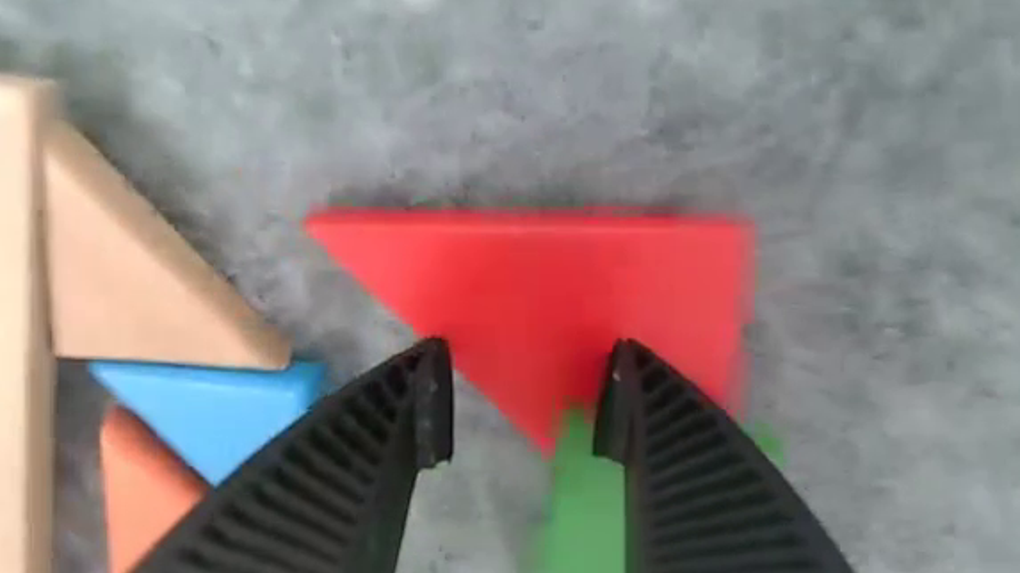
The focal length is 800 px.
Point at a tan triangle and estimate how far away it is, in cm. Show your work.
Pixel: (125, 283)
Opposite edges: (57, 353), (179, 233)
Size in the image = √((179 − 57)² + (353 − 233)²) = 171 px
Physical size ≈ 2.6 cm
Depth = focal length × physical size / size in the image = 800 × 2.6 / 171 = 12.2 cm
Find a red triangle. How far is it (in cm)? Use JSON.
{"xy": [552, 283], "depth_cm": 13.0}
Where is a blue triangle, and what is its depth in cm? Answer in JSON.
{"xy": [214, 408], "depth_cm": 12.6}
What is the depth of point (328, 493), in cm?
9.2
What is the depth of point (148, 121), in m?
0.12
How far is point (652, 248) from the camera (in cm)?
12.8
